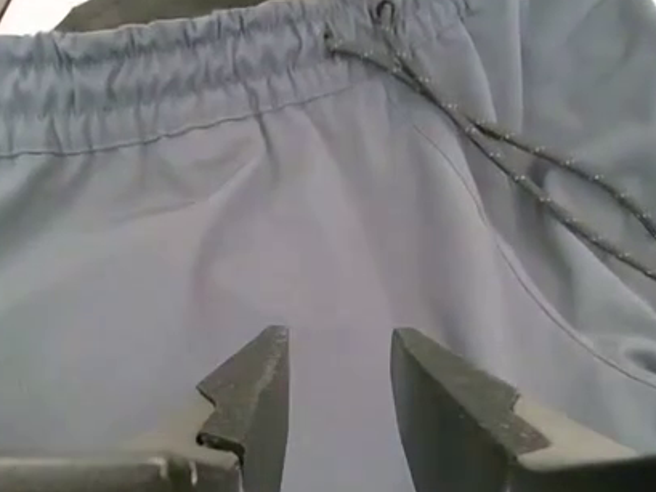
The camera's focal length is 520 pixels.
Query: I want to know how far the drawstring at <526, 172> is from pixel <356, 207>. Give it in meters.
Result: About 0.094 m, straight-line.
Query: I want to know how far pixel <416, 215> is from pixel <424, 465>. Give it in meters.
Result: About 0.158 m, straight-line.
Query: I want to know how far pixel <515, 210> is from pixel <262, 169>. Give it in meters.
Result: About 0.124 m, straight-line.
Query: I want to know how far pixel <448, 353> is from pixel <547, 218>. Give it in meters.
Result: About 0.190 m, straight-line.
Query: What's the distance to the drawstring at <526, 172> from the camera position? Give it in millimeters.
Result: The drawstring at <526, 172> sits about 264 mm away.
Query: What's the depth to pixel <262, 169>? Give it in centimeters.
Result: 22.1 cm or so.
